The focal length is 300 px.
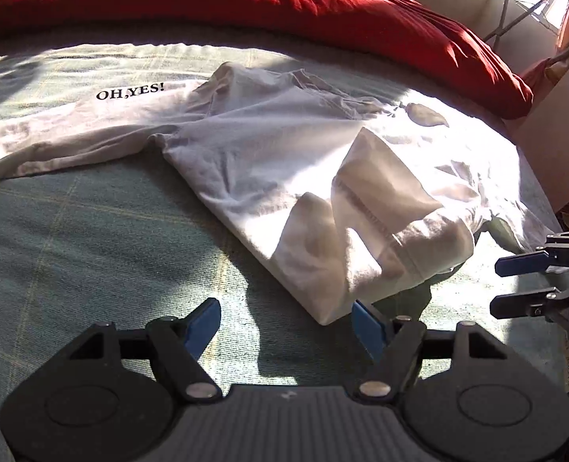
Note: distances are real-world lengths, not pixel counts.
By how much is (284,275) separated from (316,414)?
0.174 m

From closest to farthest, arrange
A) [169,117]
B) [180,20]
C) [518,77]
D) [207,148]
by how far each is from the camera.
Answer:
1. [207,148]
2. [169,117]
3. [180,20]
4. [518,77]

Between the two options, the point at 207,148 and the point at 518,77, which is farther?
the point at 518,77

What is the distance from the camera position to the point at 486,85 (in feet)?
1.892

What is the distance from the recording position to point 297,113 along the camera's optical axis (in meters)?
0.347

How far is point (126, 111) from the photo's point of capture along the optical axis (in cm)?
28.9

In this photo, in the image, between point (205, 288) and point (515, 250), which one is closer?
point (205, 288)

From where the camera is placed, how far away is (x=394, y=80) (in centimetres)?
50.1

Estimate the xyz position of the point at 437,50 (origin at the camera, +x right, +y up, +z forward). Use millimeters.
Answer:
(349, 414, 517)

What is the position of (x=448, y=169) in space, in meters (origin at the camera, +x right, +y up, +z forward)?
(0.205, 0.078, 0.324)

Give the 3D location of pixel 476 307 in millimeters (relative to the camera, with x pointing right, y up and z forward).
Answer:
(210, -84, 267)

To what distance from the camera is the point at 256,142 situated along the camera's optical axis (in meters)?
0.295

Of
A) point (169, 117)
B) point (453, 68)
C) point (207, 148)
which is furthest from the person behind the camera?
point (453, 68)

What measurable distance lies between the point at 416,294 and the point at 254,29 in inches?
20.91

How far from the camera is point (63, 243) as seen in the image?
196 millimetres

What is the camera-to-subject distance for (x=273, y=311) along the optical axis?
0.218 meters

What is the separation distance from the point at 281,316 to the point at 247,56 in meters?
0.400

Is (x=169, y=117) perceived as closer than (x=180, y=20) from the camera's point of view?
Yes

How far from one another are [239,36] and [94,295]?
1.574ft

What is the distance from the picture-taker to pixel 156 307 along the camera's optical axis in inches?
7.69

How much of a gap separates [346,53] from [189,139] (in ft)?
1.372

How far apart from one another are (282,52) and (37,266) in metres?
0.473

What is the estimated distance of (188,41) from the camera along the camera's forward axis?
41.1cm
